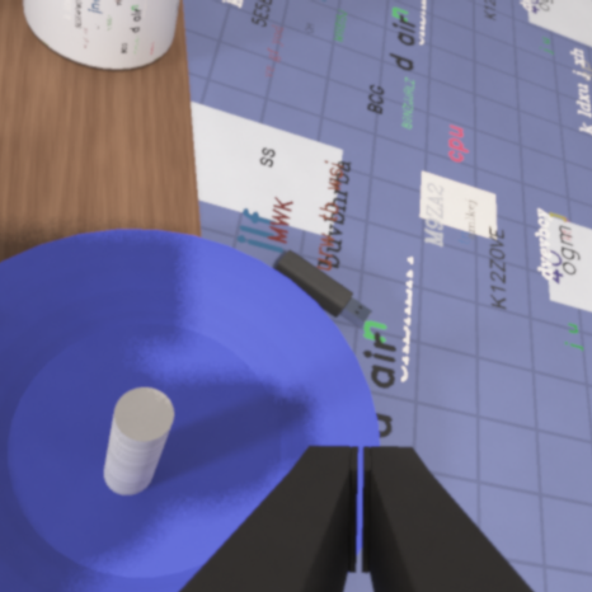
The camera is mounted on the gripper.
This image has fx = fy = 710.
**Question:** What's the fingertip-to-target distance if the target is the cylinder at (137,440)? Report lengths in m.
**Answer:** 0.093

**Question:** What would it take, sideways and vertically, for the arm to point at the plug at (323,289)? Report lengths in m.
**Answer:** left: 0.018 / up: 0.041

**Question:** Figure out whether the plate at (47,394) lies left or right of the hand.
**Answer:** left

